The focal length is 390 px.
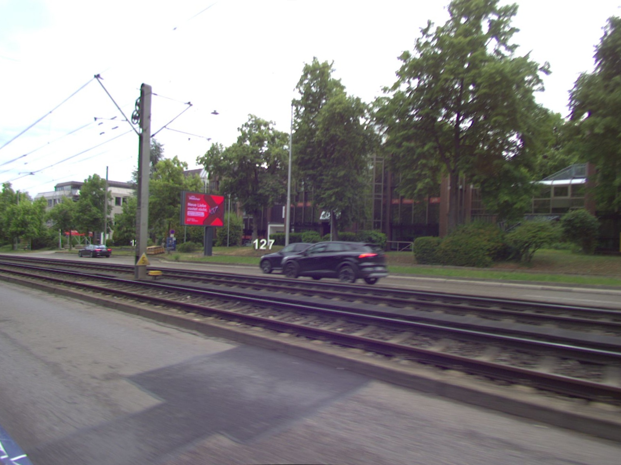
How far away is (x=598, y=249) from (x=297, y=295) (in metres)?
23.5

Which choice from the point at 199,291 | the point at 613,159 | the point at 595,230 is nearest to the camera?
the point at 199,291

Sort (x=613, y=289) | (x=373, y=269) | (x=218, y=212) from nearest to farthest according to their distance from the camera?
(x=373, y=269) < (x=613, y=289) < (x=218, y=212)

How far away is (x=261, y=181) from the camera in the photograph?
120ft

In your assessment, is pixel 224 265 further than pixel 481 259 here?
Yes

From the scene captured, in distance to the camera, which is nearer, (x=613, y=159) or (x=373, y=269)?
(x=373, y=269)

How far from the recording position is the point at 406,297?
10.3 metres

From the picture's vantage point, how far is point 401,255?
43.0 ft

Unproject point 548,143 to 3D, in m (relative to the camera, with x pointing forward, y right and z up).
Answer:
(23.39, 13.99, 5.09)

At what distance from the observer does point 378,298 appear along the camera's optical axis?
10.7 metres

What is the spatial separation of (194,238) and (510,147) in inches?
1512

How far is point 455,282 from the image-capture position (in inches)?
666

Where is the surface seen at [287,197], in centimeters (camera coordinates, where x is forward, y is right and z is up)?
(3253, -193, 291)

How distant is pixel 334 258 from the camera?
554 inches

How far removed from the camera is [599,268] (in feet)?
61.5

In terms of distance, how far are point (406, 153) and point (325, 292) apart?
1332 cm

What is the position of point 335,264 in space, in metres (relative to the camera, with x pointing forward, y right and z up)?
(13.80, 0.87, -1.10)

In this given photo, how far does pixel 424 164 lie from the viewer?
21953 mm

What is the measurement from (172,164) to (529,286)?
114 ft

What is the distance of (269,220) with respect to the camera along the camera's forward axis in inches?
2124

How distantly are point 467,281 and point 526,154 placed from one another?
363 inches

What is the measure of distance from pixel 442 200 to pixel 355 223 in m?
7.42

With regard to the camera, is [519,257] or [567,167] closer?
[519,257]
